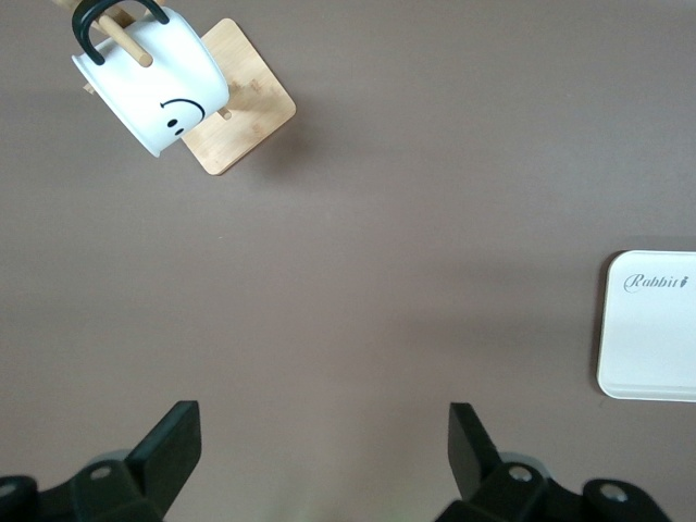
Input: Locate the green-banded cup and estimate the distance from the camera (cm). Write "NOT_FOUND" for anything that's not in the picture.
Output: NOT_FOUND
Input: Where in the image can you see the table? Write "NOT_FOUND" for anything that's not in the picture.
Output: (322,425)
Input: At which pixel can you see the cup, and how far away, in cm? Write "NOT_FOUND" for anything that's not in the picture.
Output: (152,83), 31.8 centimetres
